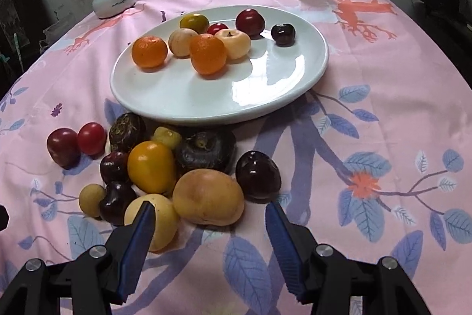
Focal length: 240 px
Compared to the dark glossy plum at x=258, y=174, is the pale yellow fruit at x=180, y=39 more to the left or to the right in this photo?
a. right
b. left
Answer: b
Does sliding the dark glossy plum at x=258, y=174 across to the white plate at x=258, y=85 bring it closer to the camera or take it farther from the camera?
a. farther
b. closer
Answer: a
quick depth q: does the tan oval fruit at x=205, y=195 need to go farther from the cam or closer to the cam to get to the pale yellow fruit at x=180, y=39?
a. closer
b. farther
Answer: b
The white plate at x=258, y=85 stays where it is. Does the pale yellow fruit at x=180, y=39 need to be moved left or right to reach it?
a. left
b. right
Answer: b
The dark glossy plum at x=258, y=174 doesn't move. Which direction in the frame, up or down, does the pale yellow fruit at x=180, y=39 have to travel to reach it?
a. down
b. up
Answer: a
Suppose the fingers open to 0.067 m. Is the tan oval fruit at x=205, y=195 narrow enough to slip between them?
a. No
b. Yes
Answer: b
